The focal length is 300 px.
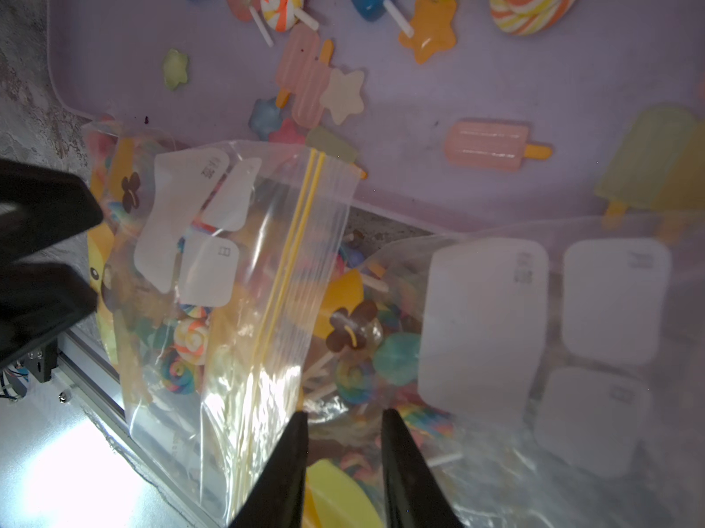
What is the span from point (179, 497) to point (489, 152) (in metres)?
0.302

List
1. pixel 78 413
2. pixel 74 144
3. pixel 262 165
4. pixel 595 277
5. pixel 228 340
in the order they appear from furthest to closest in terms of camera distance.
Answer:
1. pixel 78 413
2. pixel 74 144
3. pixel 228 340
4. pixel 262 165
5. pixel 595 277

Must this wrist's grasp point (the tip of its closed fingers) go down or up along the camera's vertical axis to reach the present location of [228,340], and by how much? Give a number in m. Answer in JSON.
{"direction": "up", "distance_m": 0.020}

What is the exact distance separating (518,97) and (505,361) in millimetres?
87

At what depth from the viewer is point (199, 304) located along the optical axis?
0.116m

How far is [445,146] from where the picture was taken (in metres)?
0.120

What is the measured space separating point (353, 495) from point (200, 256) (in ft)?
0.356

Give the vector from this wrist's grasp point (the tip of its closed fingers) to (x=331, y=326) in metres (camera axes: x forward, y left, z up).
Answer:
(0.001, 0.004, 0.030)

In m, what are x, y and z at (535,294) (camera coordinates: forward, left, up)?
(0.080, -0.048, -0.007)

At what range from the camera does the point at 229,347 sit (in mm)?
122

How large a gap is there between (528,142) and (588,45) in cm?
3.1

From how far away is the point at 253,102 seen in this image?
0.155m

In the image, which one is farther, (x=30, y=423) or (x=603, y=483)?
(x=30, y=423)

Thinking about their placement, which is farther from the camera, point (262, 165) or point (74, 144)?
point (74, 144)

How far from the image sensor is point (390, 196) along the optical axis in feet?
0.435

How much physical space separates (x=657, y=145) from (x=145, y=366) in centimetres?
22.0

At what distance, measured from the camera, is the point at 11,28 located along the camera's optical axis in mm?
250

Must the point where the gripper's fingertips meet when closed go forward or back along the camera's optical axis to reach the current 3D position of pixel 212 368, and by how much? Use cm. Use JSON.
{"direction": "forward", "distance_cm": 3.5}

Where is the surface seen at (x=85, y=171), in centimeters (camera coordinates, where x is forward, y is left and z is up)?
(23.1, 21.8, 7.1)

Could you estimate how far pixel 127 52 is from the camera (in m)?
0.189

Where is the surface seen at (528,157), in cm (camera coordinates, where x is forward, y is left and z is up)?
(10.9, -6.3, 3.6)

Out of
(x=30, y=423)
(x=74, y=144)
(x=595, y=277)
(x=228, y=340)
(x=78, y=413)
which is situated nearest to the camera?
(x=595, y=277)

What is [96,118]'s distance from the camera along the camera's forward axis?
0.646 ft

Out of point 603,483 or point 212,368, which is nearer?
point 603,483

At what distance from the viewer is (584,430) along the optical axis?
80 mm

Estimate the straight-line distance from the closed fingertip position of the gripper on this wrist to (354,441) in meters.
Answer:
0.032
